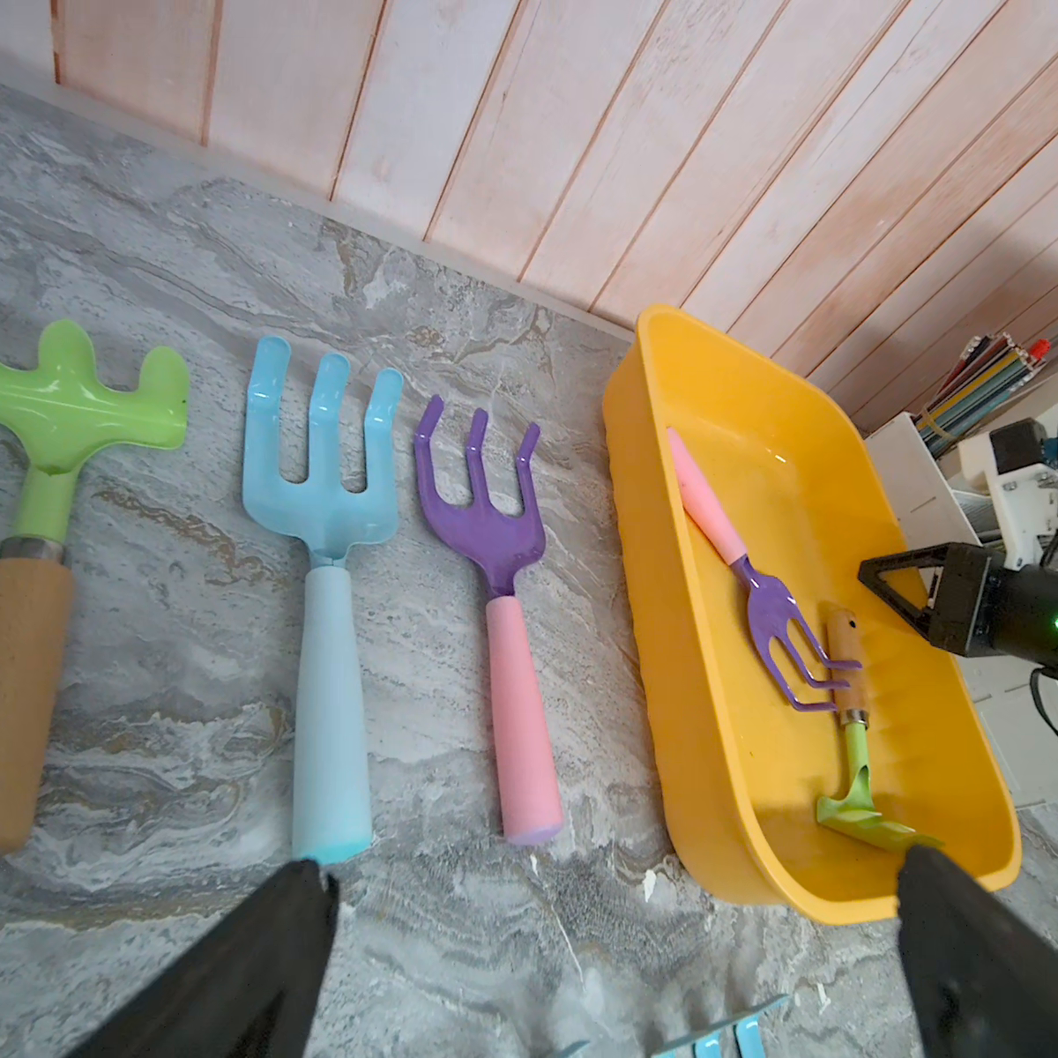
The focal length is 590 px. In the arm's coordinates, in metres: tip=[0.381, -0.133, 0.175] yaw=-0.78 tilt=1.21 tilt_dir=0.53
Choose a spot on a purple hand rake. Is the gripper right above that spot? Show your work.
Purple hand rake: at (755, 587)
Spot straight below the gripper: (349, 960)
Offset right in the image ≈ 0.213 m
Offset up in the image ≈ 0.207 m
Image right, in the arm's axes = (cos(yaw), sin(yaw)) = (cos(-0.78), sin(-0.78)) = (0.711, -0.703)
Image up, in the arm's axes = (-sin(yaw), cos(yaw)) = (0.703, 0.711)
Move = offset right × image right + offset up × image up = 0.213 × (0.711, -0.703) + 0.207 × (0.703, 0.711) = (0.297, -0.003) m
Target = tip + move = (0.381, -0.133) + (0.297, -0.003) = (0.678, -0.136) m
Distance to move = √(0.297² + (-0.003)²) = 0.297 m
Lined up (within 0.02 m)? 0.297 ≥ 0.02, so no
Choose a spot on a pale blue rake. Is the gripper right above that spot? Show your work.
Pale blue rake: at (329, 567)
Spot straight below the gripper: (349, 960)
Offset right in the image ≈ -0.045 m
Offset up in the image ≈ 0.123 m
Image right, in the arm's axes = (cos(yaw), sin(yaw)) = (cos(-0.78), sin(-0.78)) = (0.711, -0.703)
Image up, in the arm's axes = (-sin(yaw), cos(yaw)) = (0.703, 0.711)
Move = offset right × image right + offset up × image up = -0.045 × (0.711, -0.703) + 0.123 × (0.703, 0.711) = (0.054, 0.119) m
Target = tip + move = (0.381, -0.133) + (0.054, 0.119) = (0.435, -0.014) m
Distance to move = √(0.054² + 0.119²) = 0.131 m
Lined up (within 0.02 m)? 0.131 ≥ 0.02, so no
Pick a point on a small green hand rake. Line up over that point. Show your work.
Small green hand rake: at (853, 741)
Spot straight below the gripper: (349, 960)
Offset right in the image ≈ 0.294 m
Offset up in the image ≈ 0.124 m
Image right, in the arm's axes = (cos(yaw), sin(yaw)) = (cos(-0.78), sin(-0.78)) = (0.711, -0.703)
Image up, in the arm's axes = (-sin(yaw), cos(yaw)) = (0.703, 0.711)
Move = offset right × image right + offset up × image up = 0.294 × (0.711, -0.703) + 0.124 × (0.703, 0.711) = (0.296, -0.119) m
Target = tip + move = (0.381, -0.133) + (0.296, -0.119) = (0.677, -0.252) m
Distance to move = √(0.296² + (-0.119)²) = 0.319 m
Already lined up (within 0.02 m)? 0.319 ≥ 0.02, so no
